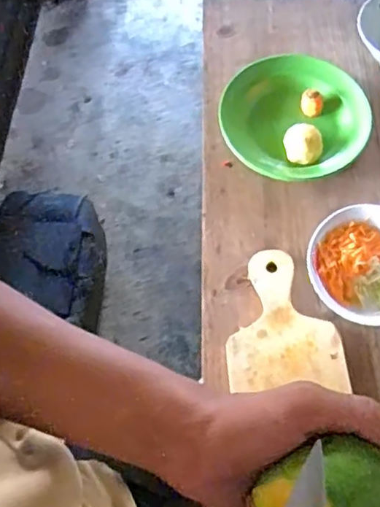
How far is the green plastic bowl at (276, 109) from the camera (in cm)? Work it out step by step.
Opposite edges: (217, 118), (373, 119)
Real size ≈ 22.7 cm
Size in pixels = √((373 - 217)² + (119 - 118)²) = 156 px
Focal length ≈ 580 px
Distance = focal length · real size / size in pixels = 580 · 22.7 / 156 = 84.4 cm
